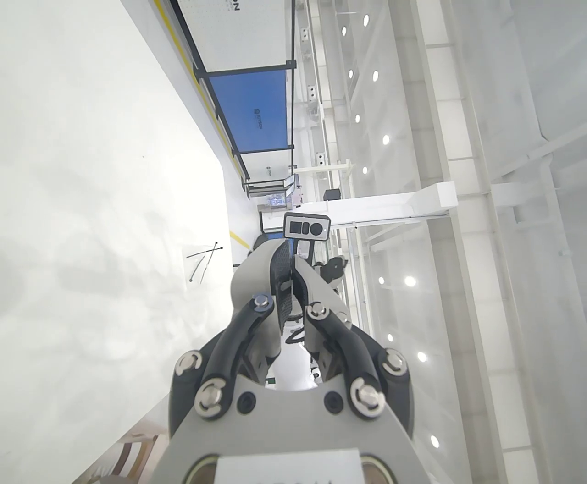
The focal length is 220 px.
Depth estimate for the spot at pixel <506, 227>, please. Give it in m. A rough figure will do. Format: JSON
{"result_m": 2.30}
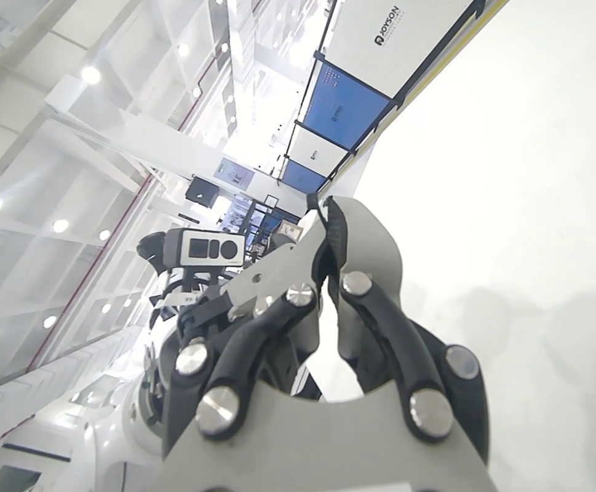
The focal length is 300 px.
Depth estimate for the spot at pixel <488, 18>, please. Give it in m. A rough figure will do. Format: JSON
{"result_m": 1.63}
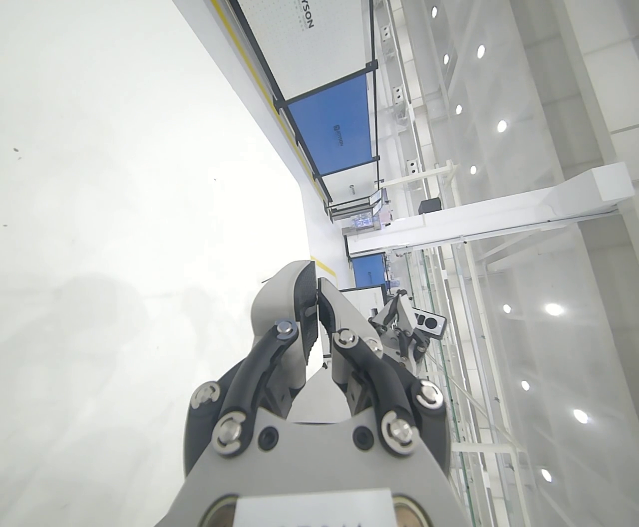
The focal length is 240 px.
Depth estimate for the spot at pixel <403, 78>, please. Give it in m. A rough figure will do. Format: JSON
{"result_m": 3.80}
